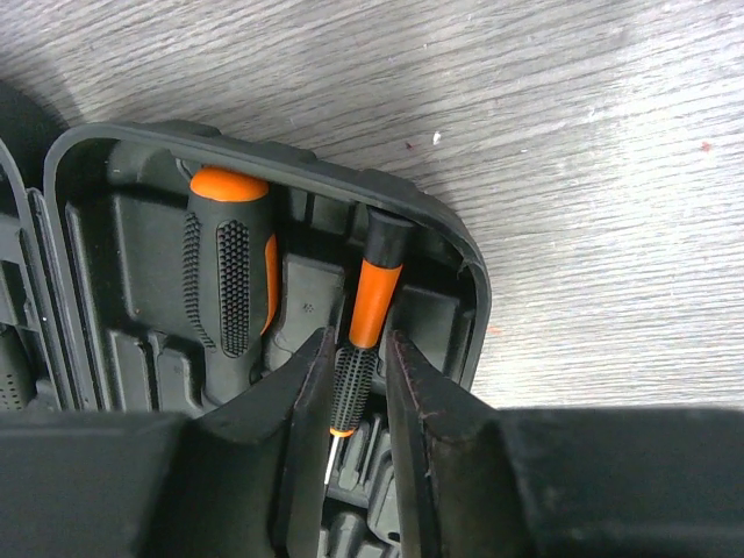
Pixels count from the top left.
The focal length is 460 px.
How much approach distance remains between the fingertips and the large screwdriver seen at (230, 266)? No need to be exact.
1 centimeter

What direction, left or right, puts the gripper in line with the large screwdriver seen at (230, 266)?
left

